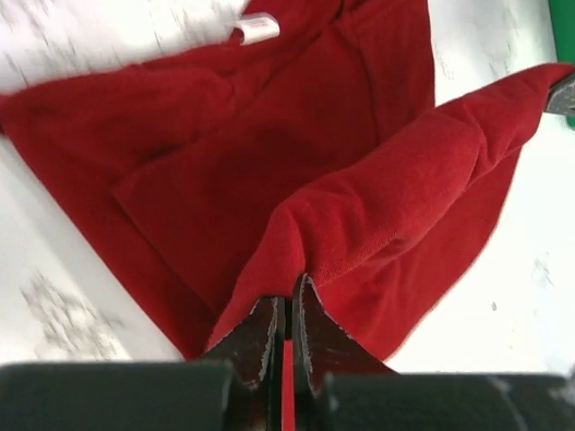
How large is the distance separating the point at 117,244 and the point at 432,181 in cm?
14.6

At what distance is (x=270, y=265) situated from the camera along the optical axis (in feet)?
0.455

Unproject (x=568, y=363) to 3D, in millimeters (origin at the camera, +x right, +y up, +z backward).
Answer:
(372, -196, -545)

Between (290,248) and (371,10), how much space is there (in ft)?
0.674

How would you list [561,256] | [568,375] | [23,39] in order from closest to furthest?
[23,39] → [561,256] → [568,375]

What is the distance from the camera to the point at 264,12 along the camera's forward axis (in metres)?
0.243

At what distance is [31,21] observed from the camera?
0.594 ft

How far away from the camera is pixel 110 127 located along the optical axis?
19.7 cm

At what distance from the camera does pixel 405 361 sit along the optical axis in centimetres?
34.3

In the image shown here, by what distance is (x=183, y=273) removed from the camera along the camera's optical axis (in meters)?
0.215

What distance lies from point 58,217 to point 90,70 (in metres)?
0.068

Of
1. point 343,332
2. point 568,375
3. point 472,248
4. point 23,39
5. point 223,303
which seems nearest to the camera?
point 343,332

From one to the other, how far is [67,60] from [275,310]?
0.503ft

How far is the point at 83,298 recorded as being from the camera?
200mm

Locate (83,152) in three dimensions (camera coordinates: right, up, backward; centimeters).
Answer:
(-9.0, 2.8, -19.1)

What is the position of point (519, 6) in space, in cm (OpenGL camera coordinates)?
(21.5, 19.4, -39.7)

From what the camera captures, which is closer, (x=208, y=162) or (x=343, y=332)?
(x=343, y=332)

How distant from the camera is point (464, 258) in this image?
0.343 m

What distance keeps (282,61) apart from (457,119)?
0.109 meters

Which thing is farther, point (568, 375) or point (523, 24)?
point (568, 375)

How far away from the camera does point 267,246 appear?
145 millimetres

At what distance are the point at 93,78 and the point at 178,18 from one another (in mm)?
56

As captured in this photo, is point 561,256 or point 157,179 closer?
point 157,179
